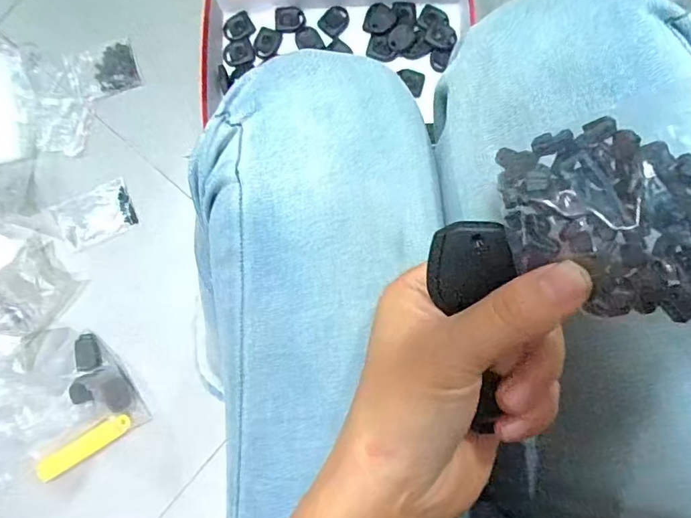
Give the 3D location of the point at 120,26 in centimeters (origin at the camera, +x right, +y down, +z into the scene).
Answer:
(-29.0, -30.0, 63.5)

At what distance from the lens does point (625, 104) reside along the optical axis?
0.188 metres

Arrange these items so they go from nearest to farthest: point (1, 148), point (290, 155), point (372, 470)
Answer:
point (372, 470) → point (290, 155) → point (1, 148)

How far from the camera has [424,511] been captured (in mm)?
173

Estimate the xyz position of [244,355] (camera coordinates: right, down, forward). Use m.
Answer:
(-0.047, 0.045, 0.230)

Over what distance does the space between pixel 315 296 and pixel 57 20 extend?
0.654 meters

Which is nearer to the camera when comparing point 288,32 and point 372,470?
point 372,470

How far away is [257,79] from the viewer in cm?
24.0

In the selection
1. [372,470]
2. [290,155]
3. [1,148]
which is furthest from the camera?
[1,148]

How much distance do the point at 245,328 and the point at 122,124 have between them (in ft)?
1.707

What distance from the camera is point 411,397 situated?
0.533 feet

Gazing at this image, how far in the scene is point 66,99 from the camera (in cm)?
63.8

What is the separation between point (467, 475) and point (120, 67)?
65.6 centimetres

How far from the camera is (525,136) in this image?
204mm

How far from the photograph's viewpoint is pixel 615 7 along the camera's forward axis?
193 millimetres

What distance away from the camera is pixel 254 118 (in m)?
0.226

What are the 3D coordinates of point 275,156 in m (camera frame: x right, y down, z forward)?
(-0.030, -0.044, 0.213)

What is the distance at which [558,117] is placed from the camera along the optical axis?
197 millimetres

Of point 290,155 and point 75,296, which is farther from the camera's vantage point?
point 75,296

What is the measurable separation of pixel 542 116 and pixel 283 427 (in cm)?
17.1

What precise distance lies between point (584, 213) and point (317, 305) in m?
0.109

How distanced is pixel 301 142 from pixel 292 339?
0.085m

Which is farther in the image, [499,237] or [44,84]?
[44,84]
